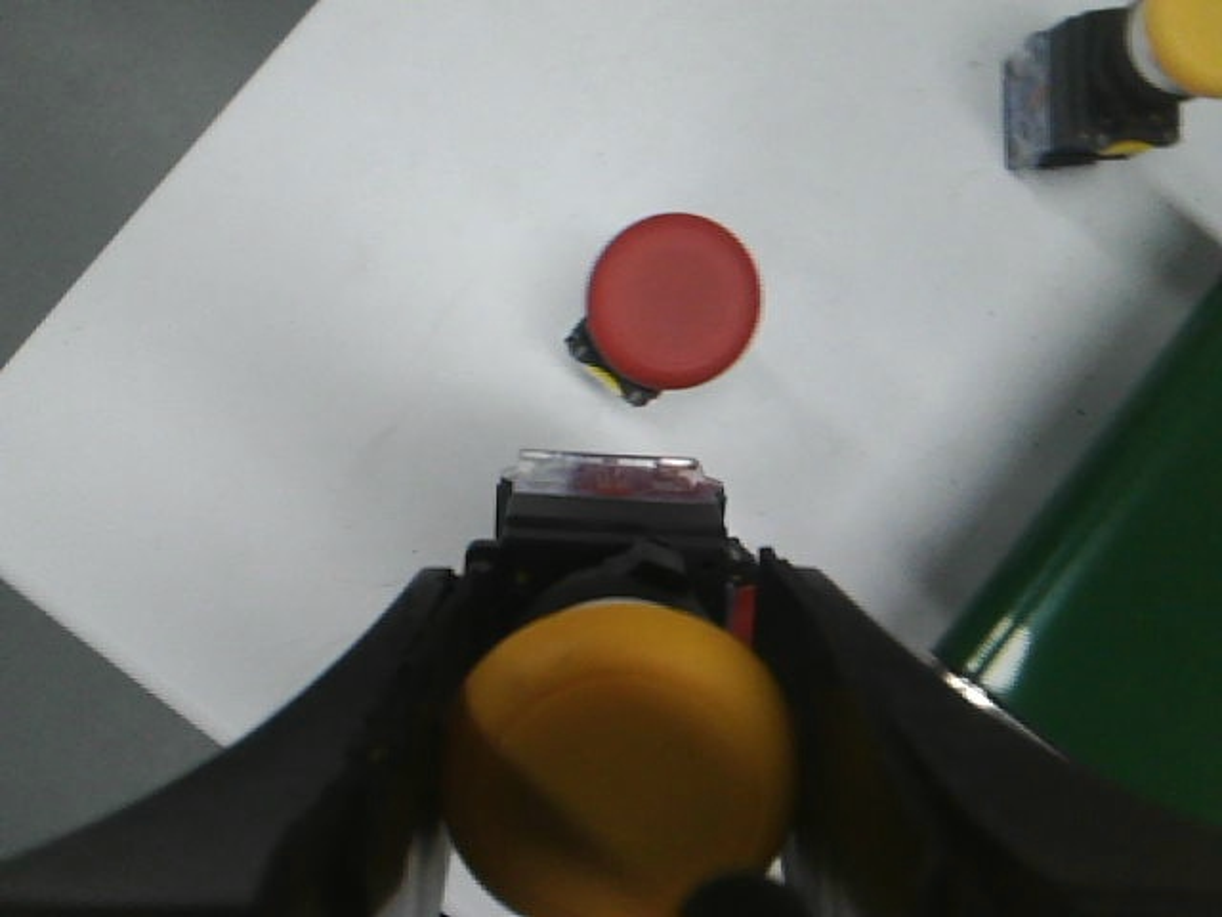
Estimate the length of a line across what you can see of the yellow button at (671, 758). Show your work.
Physical span ≈ 3.6 cm
Endpoints: (447, 758), (793, 758)
Apparent span = 793 - 447 = 346 px
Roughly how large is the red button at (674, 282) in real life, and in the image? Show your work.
Physical span ≈ 3.7 cm
Endpoints: (674, 214), (674, 388)
Apparent span = 388 - 214 = 174 px
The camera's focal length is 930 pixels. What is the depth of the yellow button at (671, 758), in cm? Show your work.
Depth = focal length * physical span / apparent span = 930 * 3.6 / 346 = 9.7 cm
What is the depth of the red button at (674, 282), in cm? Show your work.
Depth = focal length * physical span / apparent span = 930 * 3.7 / 174 = 19.8 cm
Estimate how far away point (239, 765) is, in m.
0.074
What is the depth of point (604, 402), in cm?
27.4
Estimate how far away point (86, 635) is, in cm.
26.4
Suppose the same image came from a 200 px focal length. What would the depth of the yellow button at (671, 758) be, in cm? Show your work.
Depth = focal length * physical span / apparent span = 200 * 3.6 / 346 = 2.1 cm
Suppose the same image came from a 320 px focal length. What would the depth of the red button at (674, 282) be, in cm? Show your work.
Depth = focal length * physical span / apparent span = 320 * 3.7 / 174 = 6.8 cm
